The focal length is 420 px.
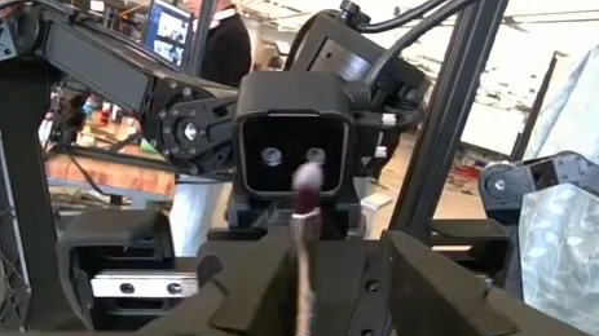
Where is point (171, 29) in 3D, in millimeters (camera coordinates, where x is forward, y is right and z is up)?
(2518, -762, 826)

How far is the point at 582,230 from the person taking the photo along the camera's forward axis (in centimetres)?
176.8

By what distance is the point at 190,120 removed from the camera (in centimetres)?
26.5

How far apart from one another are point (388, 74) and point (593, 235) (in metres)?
1.940

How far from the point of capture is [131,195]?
1360 mm

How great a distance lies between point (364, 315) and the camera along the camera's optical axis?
6.70 inches

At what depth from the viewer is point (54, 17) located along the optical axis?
0.335 meters

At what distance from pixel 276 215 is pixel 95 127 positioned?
5.110 ft

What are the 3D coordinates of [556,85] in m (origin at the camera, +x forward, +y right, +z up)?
(2.127, 1.311, 0.418)

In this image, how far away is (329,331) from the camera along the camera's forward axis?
148 millimetres

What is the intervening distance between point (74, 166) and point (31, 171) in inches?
40.74

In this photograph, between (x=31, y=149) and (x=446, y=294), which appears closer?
(x=446, y=294)

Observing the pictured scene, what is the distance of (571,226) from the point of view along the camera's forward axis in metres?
1.816

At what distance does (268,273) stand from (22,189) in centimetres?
38.4

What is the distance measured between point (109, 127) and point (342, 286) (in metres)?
1.618

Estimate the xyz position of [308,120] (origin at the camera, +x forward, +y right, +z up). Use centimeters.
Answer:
(16.7, 0.4, 1.9)

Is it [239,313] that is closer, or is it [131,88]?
[239,313]

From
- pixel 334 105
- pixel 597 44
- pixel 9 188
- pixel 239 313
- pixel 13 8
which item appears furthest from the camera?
pixel 597 44

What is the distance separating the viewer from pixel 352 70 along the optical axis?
233 millimetres

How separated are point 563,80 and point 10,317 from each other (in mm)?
2382

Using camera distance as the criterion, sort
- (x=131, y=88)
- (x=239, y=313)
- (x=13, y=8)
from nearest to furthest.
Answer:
(x=239, y=313) < (x=131, y=88) < (x=13, y=8)

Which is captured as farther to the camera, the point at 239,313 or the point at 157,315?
the point at 157,315

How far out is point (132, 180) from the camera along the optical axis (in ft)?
4.499
